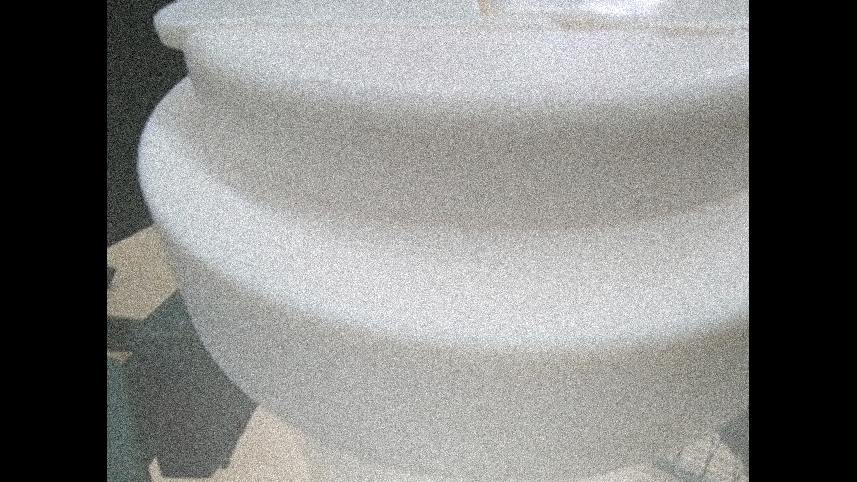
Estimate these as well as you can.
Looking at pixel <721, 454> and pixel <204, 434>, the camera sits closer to pixel <204, 434>.
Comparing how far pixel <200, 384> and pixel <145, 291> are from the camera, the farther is pixel <145, 291>.
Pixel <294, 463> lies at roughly 0.278 m from the camera.
